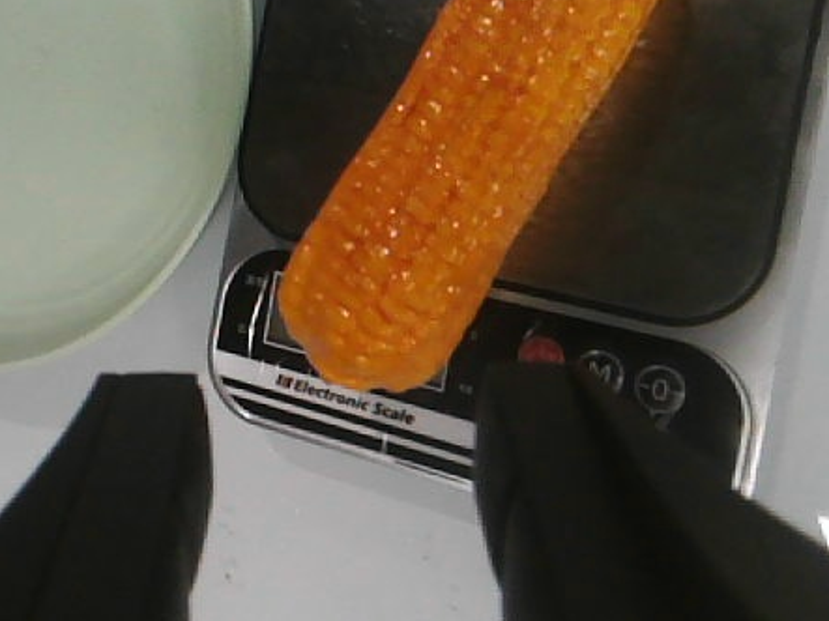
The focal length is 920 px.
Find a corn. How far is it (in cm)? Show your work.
Location: (390, 274)
Endpoints: (414, 65), (562, 156)
Apparent size = √((562 − 414)² + (156 − 65)²) = 174 px
Actual size ≈ 3.9 cm
Depth = focal length × actual size / apparent size = 920 × 3.9 / 174 = 20.6 cm
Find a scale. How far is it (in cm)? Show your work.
Location: (635, 279)
Endpoints: (256, 55), (797, 147)
Apparent size = √((797 − 256)² + (147 − 55)²) = 549 px
Actual size ≈ 13.6 cm
Depth = focal length × actual size / apparent size = 920 × 13.6 / 549 = 22.8 cm
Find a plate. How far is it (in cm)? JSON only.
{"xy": [2, 70], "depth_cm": 32.3}
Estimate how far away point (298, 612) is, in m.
0.286
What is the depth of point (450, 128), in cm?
20.1
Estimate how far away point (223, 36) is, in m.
0.290
